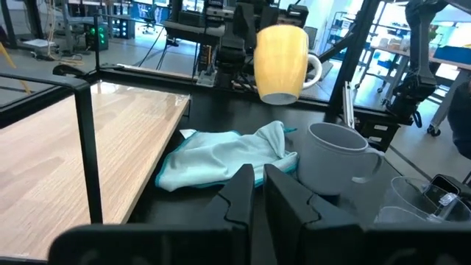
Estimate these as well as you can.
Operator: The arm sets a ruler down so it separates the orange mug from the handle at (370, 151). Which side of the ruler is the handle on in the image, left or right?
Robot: right
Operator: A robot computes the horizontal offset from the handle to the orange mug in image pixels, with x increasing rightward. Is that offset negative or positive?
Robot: negative
